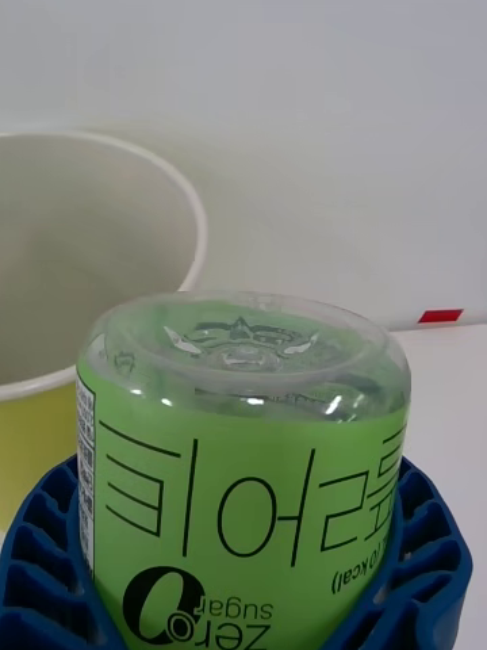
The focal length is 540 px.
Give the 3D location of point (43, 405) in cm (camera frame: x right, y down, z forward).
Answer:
(-8.0, 3.2, 21.2)

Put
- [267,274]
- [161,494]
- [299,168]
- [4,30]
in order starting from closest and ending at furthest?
1. [161,494]
2. [4,30]
3. [299,168]
4. [267,274]

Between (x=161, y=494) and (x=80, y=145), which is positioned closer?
(x=161, y=494)

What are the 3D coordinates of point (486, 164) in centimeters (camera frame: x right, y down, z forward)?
(18.7, -12.4, 41.0)

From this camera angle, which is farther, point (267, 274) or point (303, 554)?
point (267, 274)

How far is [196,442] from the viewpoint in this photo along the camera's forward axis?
8.2 cm

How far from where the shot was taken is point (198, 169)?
371 millimetres

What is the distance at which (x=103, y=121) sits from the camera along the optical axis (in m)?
0.329

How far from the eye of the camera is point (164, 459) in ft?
0.276

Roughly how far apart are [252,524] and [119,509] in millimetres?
22

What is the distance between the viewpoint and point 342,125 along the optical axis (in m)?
0.362

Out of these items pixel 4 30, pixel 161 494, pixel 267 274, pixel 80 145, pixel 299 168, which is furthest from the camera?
pixel 267 274

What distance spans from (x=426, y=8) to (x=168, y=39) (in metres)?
0.155

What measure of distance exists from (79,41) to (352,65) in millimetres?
168

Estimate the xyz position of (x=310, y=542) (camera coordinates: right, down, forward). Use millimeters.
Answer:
(11, 35, 90)

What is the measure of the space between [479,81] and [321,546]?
36.0cm

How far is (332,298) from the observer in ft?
1.663

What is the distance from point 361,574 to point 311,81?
0.309m

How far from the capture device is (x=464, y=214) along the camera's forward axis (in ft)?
1.472

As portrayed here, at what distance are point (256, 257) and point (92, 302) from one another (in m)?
0.140

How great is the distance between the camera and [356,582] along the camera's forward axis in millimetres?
98

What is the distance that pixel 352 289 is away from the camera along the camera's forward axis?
50.1 centimetres

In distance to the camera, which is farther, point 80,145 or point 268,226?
point 268,226
